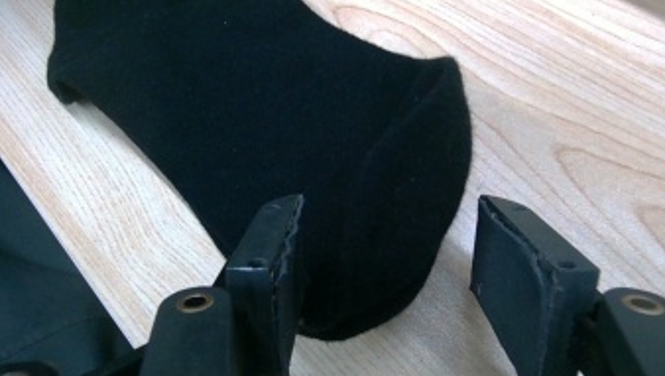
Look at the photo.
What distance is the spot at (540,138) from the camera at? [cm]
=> 13.3cm.
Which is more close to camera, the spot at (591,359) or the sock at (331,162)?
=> The spot at (591,359).
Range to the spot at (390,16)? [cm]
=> 16.3cm.
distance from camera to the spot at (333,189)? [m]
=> 0.124m.
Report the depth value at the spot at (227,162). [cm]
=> 14.1cm.
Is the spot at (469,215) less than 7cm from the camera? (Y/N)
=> N.
